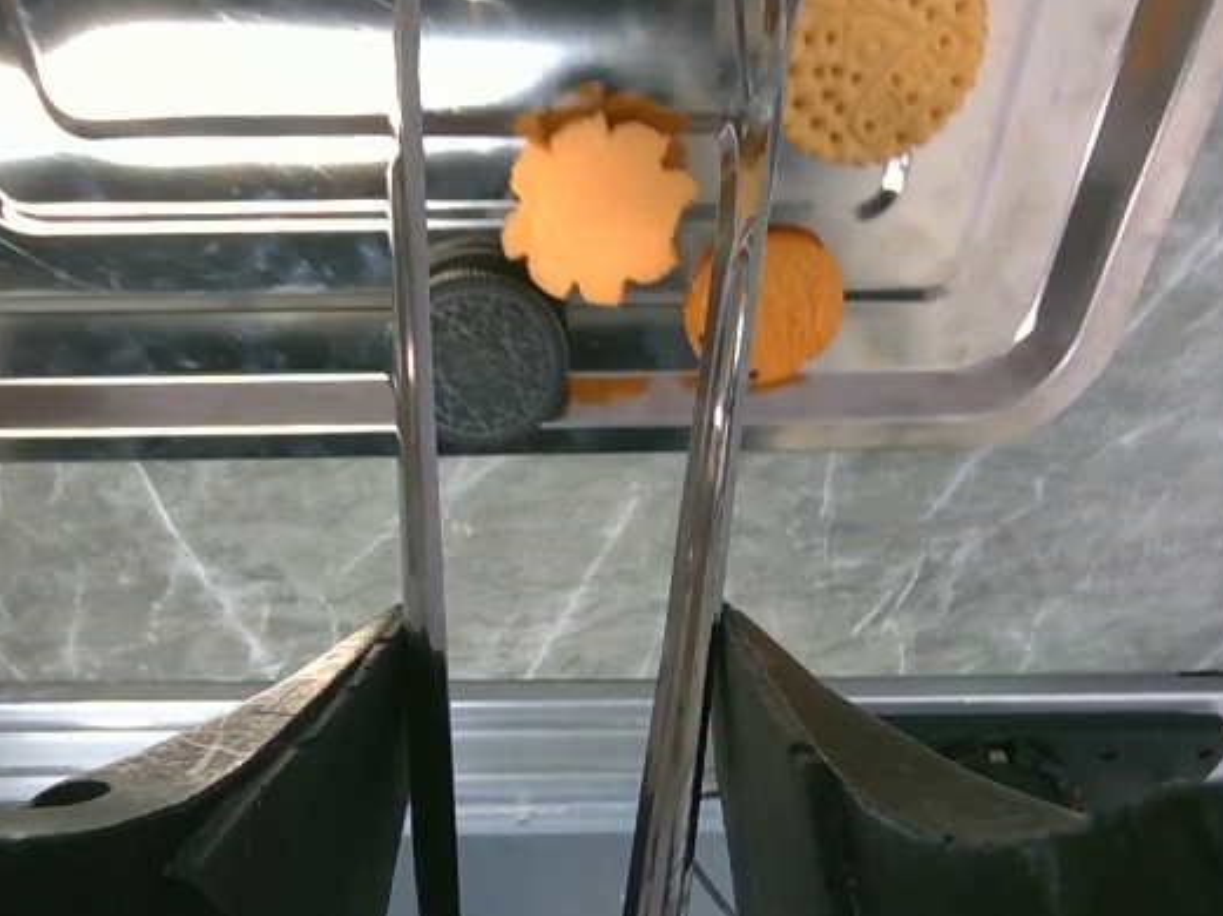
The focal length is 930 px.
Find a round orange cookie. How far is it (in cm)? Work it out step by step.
Location: (592, 224)
Edges: (510, 184), (675, 232)
Apparent size = sqrt((675 - 510)^2 + (232 - 184)^2) = 172 px
True size: about 3.9 cm
Distance from the camera = focal length * true size / apparent size = 930 * 3.9 / 172 = 21.1 cm
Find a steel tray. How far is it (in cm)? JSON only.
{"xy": [106, 165], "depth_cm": 21.5}
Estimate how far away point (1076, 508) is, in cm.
29.5
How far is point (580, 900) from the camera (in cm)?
44.3
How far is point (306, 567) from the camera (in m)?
0.301
